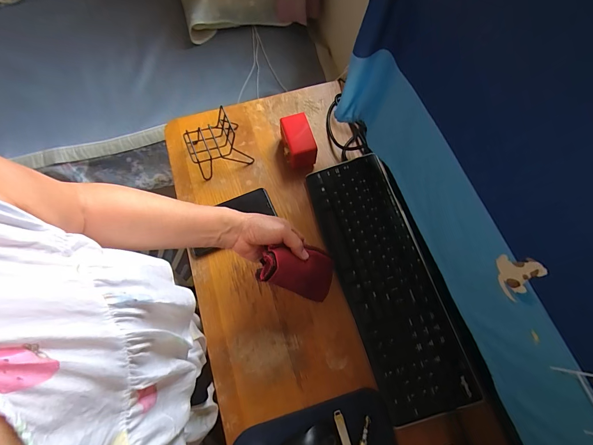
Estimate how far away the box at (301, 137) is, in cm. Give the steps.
Endpoints: (291, 114), (306, 169)
Actual span ≈ 10.3 cm
Span in the image = √((306 - 291)² + (169 - 114)²) = 57 px
Focal length ≈ 310 px
Depth = focal length · actual span / span in the image = 310 · 10.3 / 57 = 56.0 cm
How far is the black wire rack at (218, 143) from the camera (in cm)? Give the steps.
Endpoints: (219, 106), (248, 165)
Actual span ≈ 12.1 cm
Span in the image = √((248 - 219)² + (165 - 106)²) = 66 px
Depth = focal length · actual span / span in the image = 310 · 12.1 / 66 = 56.8 cm
